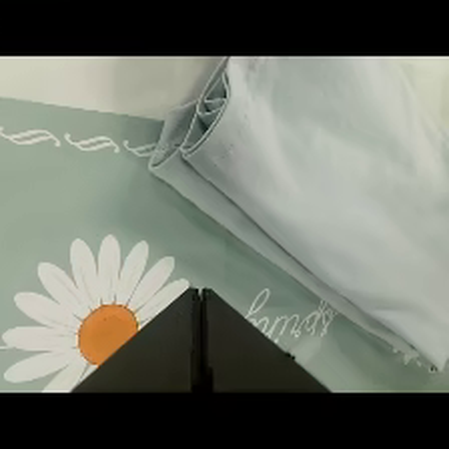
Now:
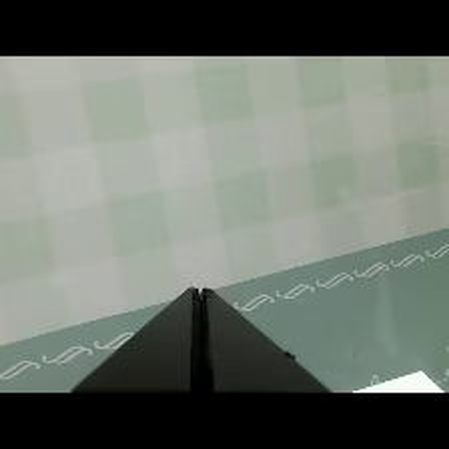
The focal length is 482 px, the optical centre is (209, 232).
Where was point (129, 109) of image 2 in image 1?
out of view
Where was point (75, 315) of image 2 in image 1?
[48, 87]
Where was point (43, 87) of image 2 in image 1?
out of view
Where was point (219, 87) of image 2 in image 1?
out of view
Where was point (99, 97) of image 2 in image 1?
out of view
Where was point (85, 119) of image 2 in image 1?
out of view
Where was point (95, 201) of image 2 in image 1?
out of view
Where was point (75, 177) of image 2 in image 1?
out of view
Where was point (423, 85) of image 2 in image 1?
out of view
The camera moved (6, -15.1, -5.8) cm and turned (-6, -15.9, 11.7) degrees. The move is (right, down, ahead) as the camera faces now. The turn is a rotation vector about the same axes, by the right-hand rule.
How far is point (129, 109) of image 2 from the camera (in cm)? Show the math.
Same point in image 1: out of view, so can't triangulate
Depth ≈ 32.1 cm
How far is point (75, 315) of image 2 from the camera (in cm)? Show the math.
Same point in image 1: (48, 87)
Lens distortion: small
With the camera's turn undone = (48, 87) rotated by (6, 15.9, -11.7) degrees = (154, 63)
Shift in y = 63 − 315 = -252 px
Pixels from centre = 63 − 232 = -169 px
Depth = (focal length × move down − pixels from centre × move ahead) / shift = (482 × (-15.1) − (-169) × (-5.8)) / (-252) = (-7278.2 − 980.2) / (-252) = -8258.4 / (-252) = 32.8 cm
